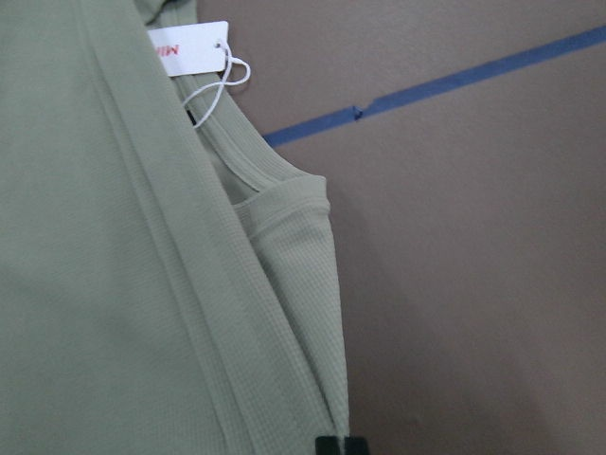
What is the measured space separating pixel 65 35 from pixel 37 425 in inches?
10.02

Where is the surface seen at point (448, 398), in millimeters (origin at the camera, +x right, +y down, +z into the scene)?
(65, 77, 196)

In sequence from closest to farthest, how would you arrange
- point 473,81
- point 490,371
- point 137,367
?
1. point 490,371
2. point 137,367
3. point 473,81

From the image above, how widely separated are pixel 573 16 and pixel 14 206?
34.9cm

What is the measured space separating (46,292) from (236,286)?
0.124 m

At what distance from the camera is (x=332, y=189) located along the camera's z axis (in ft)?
0.777

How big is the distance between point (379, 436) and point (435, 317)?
0.197ft

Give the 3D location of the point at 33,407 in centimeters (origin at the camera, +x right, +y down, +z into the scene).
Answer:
(-14.0, 9.4, 22.5)

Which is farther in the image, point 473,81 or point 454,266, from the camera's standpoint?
point 473,81

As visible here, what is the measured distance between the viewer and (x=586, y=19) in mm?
248

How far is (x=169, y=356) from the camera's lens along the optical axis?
21.9cm

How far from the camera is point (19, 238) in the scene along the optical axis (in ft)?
0.842

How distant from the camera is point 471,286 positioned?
212mm

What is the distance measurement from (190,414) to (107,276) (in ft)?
0.287

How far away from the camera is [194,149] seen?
233 mm

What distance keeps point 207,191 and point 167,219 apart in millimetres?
28

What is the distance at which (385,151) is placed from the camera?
24.1 centimetres

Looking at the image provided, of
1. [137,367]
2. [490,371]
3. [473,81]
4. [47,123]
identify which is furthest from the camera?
[47,123]

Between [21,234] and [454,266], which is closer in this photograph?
[454,266]

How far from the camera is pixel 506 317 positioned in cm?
20.5

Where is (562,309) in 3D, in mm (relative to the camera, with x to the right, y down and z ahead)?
(119, 38, 202)

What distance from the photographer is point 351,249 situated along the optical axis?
225mm
